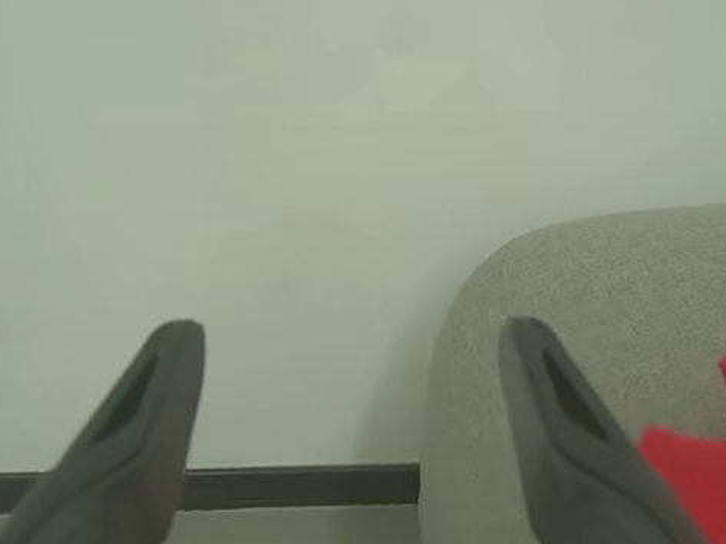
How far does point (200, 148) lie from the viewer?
516mm

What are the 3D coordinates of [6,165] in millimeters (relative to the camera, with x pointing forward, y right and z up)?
(527, -245, 73)

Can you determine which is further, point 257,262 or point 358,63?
point 257,262

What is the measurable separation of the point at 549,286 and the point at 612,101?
15.8cm

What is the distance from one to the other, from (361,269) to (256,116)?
0.134 m

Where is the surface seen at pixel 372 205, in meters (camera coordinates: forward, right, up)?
(0.533, 0.006, 0.047)

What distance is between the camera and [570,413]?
9.5 centimetres

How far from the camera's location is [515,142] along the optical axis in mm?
502

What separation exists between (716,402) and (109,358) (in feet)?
1.549

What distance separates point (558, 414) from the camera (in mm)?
92

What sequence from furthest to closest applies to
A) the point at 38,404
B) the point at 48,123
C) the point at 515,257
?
the point at 38,404
the point at 48,123
the point at 515,257

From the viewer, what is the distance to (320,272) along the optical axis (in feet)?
1.849

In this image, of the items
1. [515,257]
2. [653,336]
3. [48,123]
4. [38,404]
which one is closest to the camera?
[653,336]

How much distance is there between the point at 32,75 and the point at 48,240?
0.400 ft

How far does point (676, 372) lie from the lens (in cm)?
30.6

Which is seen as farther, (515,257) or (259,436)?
(259,436)

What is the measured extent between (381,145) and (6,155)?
0.255 m

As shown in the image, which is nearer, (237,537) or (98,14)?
(98,14)

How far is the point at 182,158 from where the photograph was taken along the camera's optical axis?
1.705 feet

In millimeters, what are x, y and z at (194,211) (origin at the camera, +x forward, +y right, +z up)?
(541, -119, 43)

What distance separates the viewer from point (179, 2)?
0.467m

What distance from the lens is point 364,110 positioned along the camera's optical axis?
497 millimetres

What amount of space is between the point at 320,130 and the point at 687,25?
0.234m
